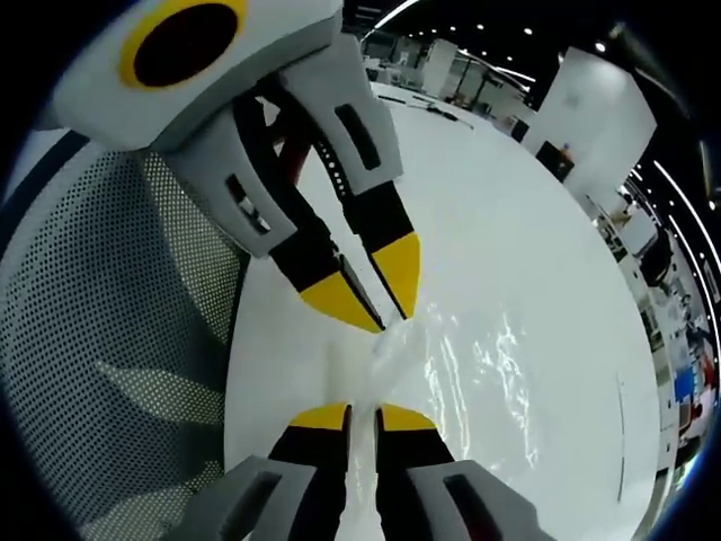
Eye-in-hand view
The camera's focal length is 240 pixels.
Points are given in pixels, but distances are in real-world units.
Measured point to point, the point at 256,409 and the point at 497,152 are 93.7cm apart.
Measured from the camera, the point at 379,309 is 19.9cm away.
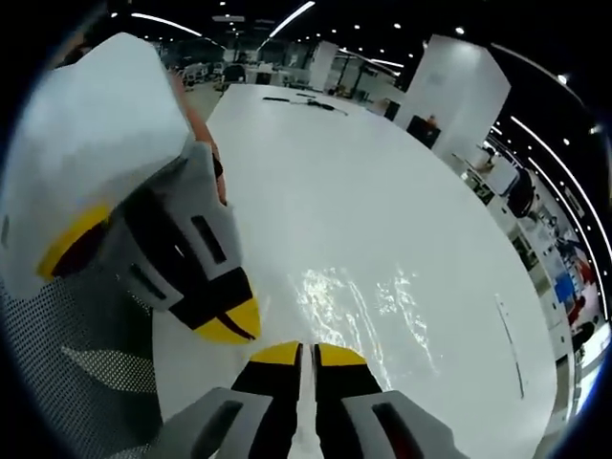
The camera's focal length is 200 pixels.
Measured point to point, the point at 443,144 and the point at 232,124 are 224.7cm apart.
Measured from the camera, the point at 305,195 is 31.6cm away.
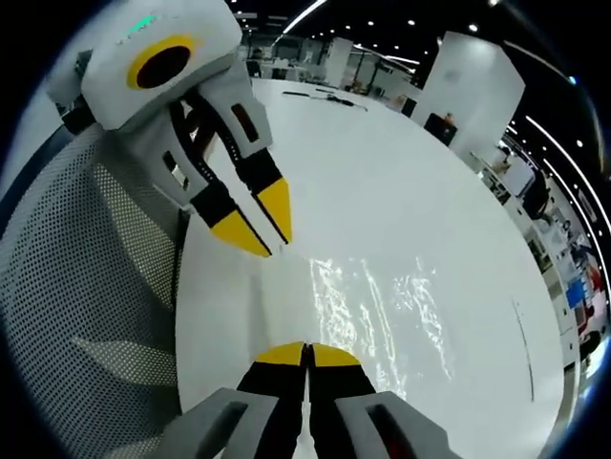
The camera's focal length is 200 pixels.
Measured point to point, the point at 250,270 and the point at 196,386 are 12.3cm apart.
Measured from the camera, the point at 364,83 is 381.7cm away.
